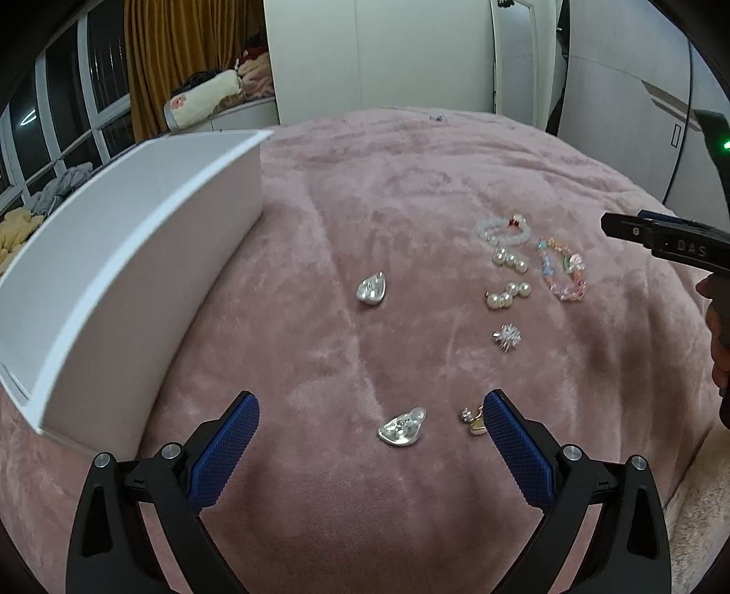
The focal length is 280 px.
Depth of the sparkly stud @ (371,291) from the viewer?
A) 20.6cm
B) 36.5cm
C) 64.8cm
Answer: A
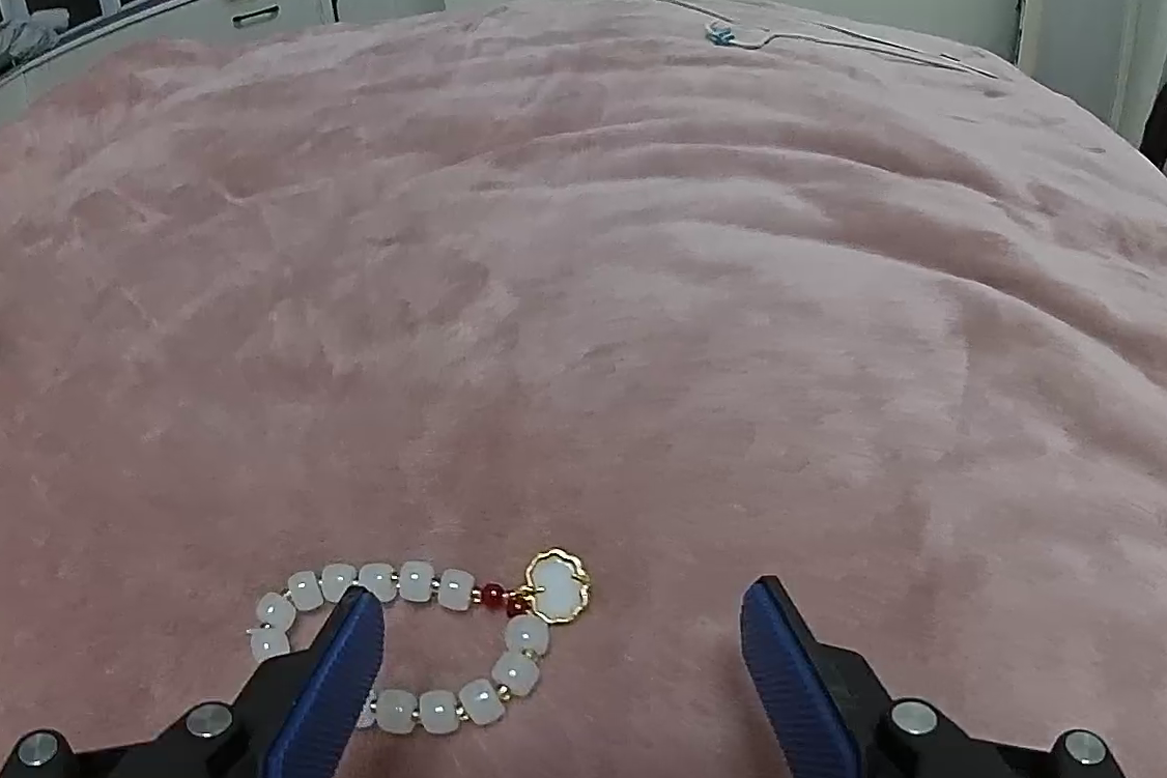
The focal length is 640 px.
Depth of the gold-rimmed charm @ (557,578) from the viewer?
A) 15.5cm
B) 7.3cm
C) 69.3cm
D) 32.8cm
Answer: A
